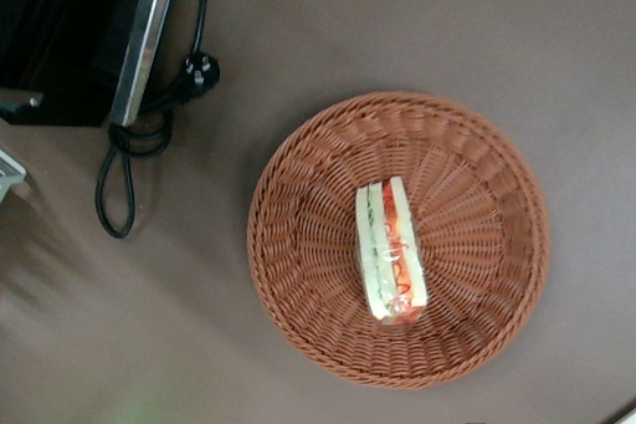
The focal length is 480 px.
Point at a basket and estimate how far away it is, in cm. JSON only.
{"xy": [490, 205], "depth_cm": 48.6}
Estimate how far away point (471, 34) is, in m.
0.457
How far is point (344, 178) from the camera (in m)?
0.493
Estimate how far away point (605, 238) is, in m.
0.496
